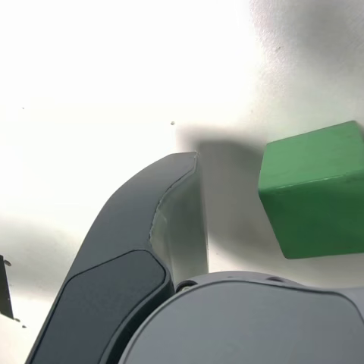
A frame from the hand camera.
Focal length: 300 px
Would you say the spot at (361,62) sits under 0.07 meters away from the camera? Nope
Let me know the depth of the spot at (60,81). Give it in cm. 16.1 centimeters
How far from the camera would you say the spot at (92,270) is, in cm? 7.3 centimeters
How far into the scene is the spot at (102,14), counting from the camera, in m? 0.134 meters
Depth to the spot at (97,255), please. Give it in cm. 7.7 centimeters
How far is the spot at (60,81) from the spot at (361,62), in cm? 14.4 centimeters
